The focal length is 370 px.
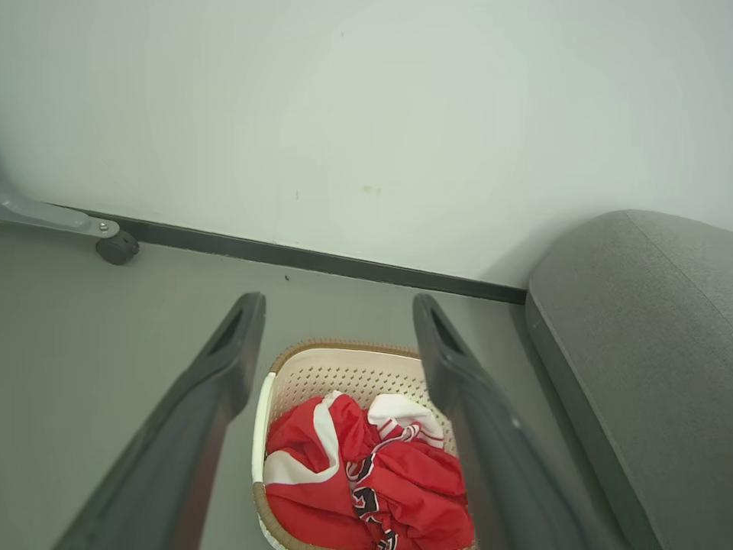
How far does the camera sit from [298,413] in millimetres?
440

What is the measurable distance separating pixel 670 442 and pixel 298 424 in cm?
46.7

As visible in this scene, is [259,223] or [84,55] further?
[259,223]

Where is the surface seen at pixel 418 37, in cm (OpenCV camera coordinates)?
(6.9, -31.2, 49.6)

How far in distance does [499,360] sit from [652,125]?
0.463m

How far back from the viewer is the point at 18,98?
1.552 feet

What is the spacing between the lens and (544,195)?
0.685m

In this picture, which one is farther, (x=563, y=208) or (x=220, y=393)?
(x=563, y=208)

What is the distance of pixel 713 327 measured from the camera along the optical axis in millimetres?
471

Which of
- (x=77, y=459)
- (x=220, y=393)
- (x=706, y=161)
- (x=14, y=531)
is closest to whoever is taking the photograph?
(x=220, y=393)

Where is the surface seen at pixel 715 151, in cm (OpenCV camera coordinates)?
(58.6, -20.8, 64.4)

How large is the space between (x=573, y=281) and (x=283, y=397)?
20.53 inches

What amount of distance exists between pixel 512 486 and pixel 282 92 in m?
0.564

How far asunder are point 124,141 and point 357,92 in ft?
1.186

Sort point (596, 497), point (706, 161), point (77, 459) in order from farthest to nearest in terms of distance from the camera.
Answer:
point (706, 161) > point (596, 497) > point (77, 459)

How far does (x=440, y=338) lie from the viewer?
98 millimetres

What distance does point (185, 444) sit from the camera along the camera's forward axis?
0.201ft

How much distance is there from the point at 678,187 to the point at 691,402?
0.420 meters

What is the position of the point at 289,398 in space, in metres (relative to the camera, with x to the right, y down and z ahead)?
(-0.099, 0.162, 0.468)

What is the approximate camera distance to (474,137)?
1.960 feet

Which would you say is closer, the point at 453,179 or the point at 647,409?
the point at 647,409

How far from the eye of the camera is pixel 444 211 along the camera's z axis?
2.261ft

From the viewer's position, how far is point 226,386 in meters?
0.078
